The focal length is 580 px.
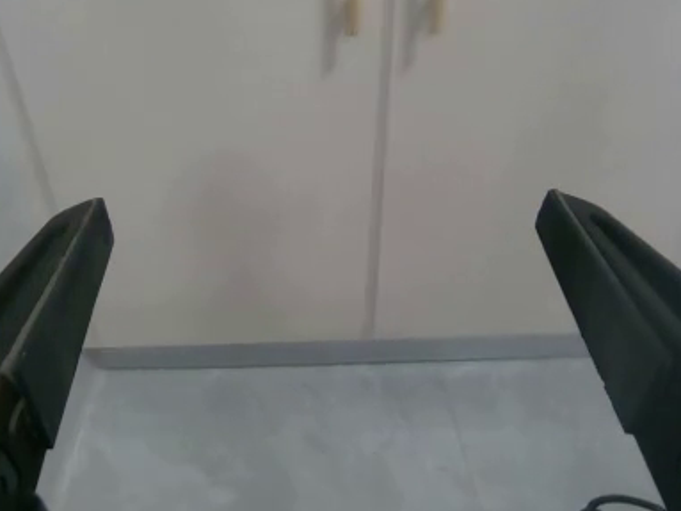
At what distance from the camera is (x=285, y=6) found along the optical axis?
0.559 m

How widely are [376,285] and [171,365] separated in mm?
359

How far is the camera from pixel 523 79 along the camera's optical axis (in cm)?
63.2

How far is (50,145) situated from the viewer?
2.042 ft

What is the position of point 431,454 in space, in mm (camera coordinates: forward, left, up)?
(839, -126, -280)

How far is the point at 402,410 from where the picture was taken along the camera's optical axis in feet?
2.906

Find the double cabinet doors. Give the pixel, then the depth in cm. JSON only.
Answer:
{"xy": [388, 125], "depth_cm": 64.9}

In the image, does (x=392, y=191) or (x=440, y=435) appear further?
(x=440, y=435)

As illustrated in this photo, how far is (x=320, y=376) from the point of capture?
0.919 meters

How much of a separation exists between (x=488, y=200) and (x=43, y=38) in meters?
0.529

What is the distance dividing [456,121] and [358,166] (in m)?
0.118

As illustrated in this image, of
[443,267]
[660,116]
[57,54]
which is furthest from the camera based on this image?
[443,267]

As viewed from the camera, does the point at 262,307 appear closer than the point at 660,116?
No

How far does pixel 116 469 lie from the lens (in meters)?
0.794

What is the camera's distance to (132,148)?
0.634 m

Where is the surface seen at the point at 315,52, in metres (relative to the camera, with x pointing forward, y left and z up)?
(0.591, 0.026, 0.208)

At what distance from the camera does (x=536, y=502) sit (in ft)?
2.611

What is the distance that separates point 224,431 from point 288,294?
0.235 metres
